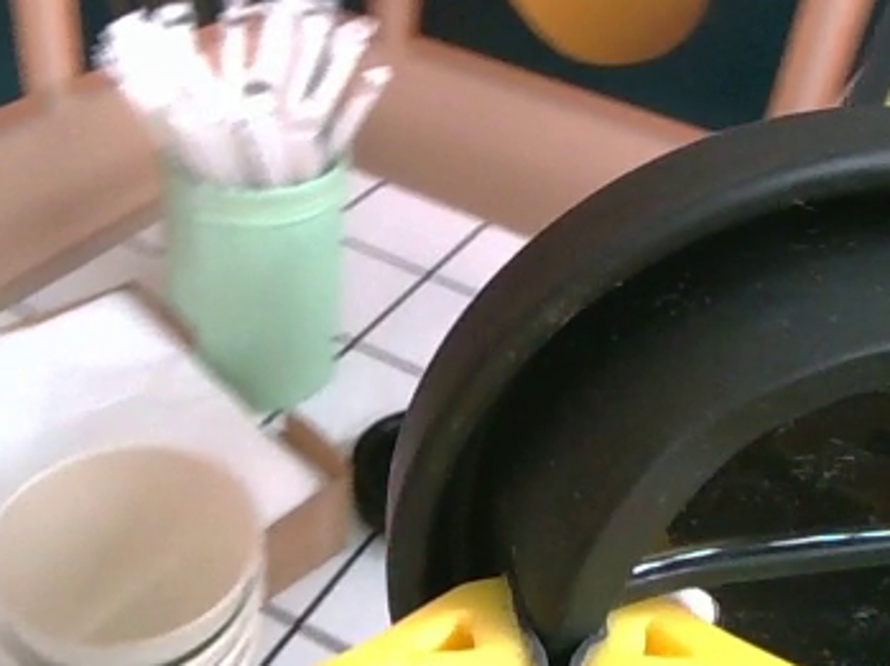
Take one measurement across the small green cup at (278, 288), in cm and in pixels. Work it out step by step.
True size ≈ 9.8 cm
Edge pixels: (167, 288), (340, 288)
Size in the image = 340 − 167 = 173 px
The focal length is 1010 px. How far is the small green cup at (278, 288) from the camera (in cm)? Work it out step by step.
Distance from the camera = focal length × true size ÷ size in the image = 1010 × 9.8 ÷ 173 = 57.2 cm
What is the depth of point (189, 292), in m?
0.57
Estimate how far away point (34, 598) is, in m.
0.31
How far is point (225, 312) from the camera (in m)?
0.57
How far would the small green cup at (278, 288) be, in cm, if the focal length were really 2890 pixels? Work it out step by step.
Distance from the camera = focal length × true size ÷ size in the image = 2890 × 9.8 ÷ 173 = 163.7 cm
